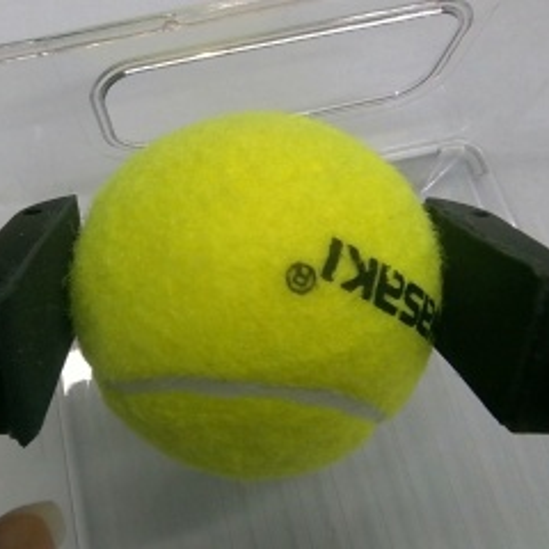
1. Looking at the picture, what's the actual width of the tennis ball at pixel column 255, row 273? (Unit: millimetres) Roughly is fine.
approximately 68 mm
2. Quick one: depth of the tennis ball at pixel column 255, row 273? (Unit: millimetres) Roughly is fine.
approximately 77 mm
